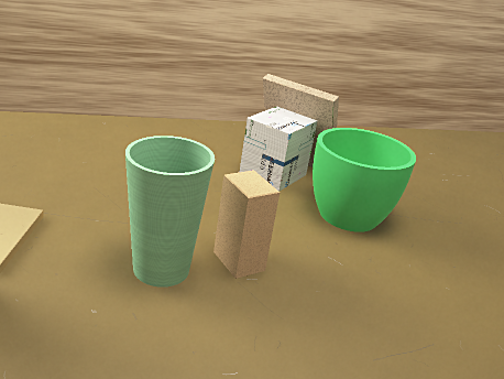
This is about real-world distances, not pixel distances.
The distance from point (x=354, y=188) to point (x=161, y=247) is 8 in.
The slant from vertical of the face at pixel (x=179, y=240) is 6 degrees.
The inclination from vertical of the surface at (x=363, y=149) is 3 degrees.
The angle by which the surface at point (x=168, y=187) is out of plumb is 5 degrees.
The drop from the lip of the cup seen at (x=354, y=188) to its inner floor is 3 in.
